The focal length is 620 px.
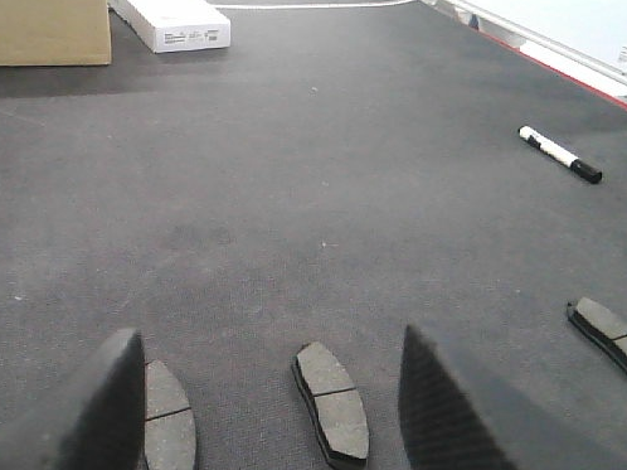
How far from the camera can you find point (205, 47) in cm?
105.0

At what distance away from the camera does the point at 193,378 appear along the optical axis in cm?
44.8

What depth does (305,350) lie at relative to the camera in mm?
468

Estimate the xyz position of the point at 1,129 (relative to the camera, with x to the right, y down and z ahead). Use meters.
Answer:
(-0.381, -0.129, 0.739)

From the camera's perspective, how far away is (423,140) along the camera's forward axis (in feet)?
2.731

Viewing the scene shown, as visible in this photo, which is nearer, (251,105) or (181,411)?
(181,411)

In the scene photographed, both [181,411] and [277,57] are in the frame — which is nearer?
[181,411]

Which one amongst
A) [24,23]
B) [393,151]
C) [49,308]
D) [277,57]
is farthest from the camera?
[277,57]

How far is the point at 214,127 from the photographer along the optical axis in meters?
0.799

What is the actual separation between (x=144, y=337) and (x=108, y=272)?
0.088m

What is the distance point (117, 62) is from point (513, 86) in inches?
25.25

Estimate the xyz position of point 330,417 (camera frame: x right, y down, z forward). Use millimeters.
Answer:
(11, 121, 420)

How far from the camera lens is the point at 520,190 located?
29.10 inches

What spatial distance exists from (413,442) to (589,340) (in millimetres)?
469

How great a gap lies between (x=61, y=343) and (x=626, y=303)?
48.2 cm

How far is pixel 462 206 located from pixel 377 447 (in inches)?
13.60

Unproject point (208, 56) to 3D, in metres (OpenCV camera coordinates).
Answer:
(-0.177, -0.301, 1.031)

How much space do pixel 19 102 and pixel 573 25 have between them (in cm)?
92.6

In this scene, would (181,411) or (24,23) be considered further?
(24,23)

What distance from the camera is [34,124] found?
76.0 centimetres

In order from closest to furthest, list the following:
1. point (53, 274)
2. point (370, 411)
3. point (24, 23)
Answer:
point (370, 411), point (53, 274), point (24, 23)

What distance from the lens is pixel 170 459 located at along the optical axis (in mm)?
378

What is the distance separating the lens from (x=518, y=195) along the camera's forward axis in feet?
2.384
